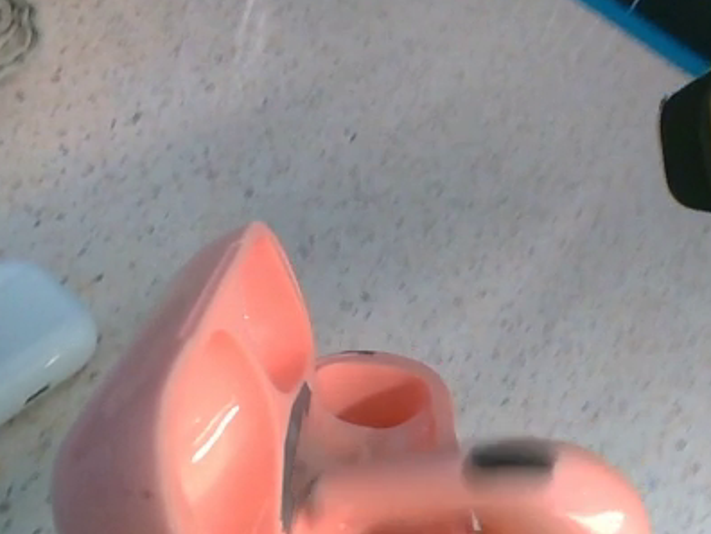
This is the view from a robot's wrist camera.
> Length of the straight line joining the pink earbud at pixel 570,529 and point 618,315? In inches, please.
approx. 11.2 in
> depth check: the pink earbud at pixel 570,529 vs point 67,360, which is farther
point 67,360
> Along the viewing direction, how far away is point 622,491? In inches, please.
approx. 2.5 in
> Could you estimate how far point 279,261 is from the camera? In inches, please.
approx. 3.6 in
> Give me the direct distance from point 622,491 to point 67,360. In inches, please.
approx. 7.1 in
> Would point 203,430 be farther from the viewpoint than point 618,315? Write 1 for yes and 0 for no.
0
> How far is point 79,106 from me, looking through this camera? In inches, please.
approx. 11.9 in
